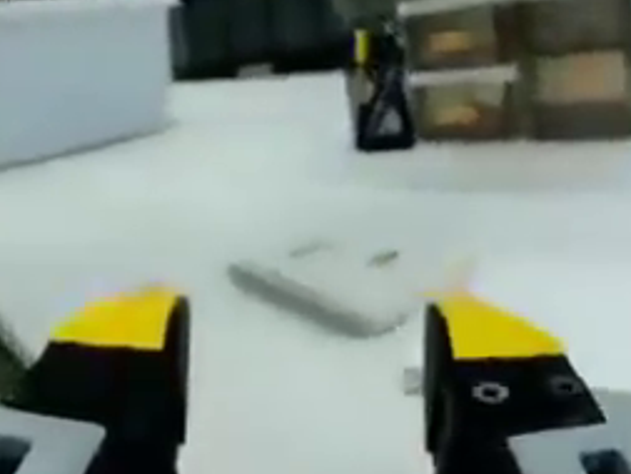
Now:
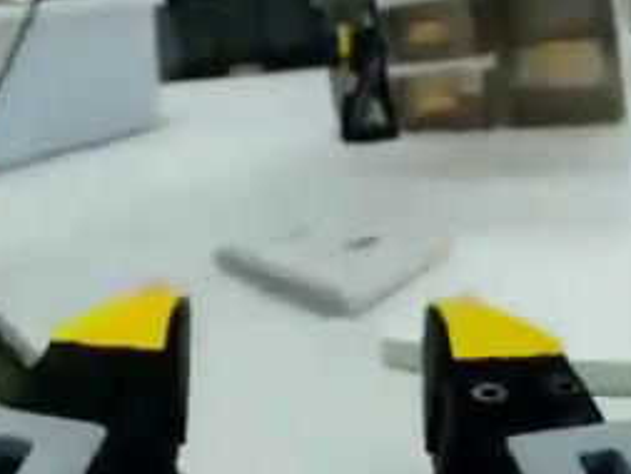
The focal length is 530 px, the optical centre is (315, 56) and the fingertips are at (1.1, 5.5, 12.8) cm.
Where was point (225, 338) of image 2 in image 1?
[235, 353]
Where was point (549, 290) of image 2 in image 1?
[569, 313]
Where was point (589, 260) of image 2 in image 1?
[613, 284]
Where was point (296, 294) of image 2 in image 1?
[310, 312]
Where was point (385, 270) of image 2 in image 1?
[400, 289]
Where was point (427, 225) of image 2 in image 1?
[444, 242]
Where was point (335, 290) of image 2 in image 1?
[350, 309]
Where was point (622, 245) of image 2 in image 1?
out of view
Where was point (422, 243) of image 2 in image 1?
[439, 260]
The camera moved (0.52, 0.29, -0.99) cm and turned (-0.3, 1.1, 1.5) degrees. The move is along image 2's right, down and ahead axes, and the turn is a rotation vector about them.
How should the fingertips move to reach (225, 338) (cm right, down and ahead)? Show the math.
Match in image 1: (235, 353)
Lens distortion: too large to triangulate
Estimated depth ≈ 21.2 cm
Right of the camera ≈ -4.1 cm
Down from the camera ≈ 12.7 cm
From the fingertips = (right, down, depth) - fingertips = (-4.1, 12.7, 21.2) - (1.1, 5.5, 12.8) = (-5.2, 7.2, 8.4) cm
Between the fingers? no
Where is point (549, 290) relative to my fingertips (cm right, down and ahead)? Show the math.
Match in image 1: (569, 313)
Lens distortion: too large to triangulate
Estimated depth ≈ 17.8 cm
Right of the camera ≈ 9.1 cm
Down from the camera ≈ 9.2 cm
From the fingertips = (right, down, depth) - fingertips = (9.1, 9.2, 17.8) - (1.1, 5.5, 12.8) = (8.0, 3.7, 5.0) cm
Between the fingers? no
